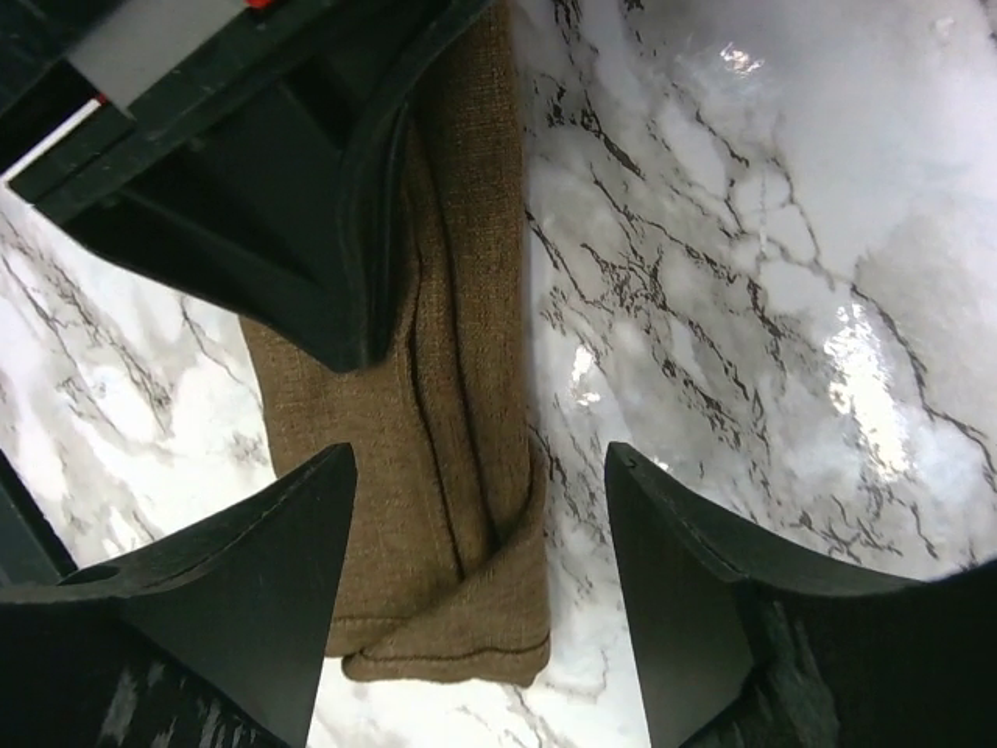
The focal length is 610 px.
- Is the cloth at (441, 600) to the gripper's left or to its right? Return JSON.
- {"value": "left"}
